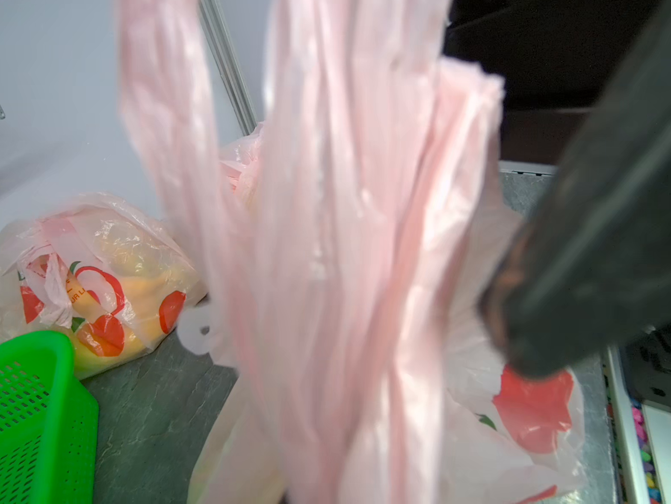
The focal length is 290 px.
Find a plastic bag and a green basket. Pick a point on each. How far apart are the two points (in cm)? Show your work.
Plastic bag: pixel (88, 272), depth ~ 33.1 cm
Green basket: pixel (8, 410), depth ~ 31.5 cm
Gap across the image ~ 15.9 cm
Depth gap = 33.1 - 31.5 = 1.6 cm
Total distance = sqrt(gap across the image**2 + depth gap**2) = sqrt(15.9**2 + 1.6**2) = 16.0 cm
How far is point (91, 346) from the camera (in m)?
0.323
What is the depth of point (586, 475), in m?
0.240
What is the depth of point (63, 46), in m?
0.439
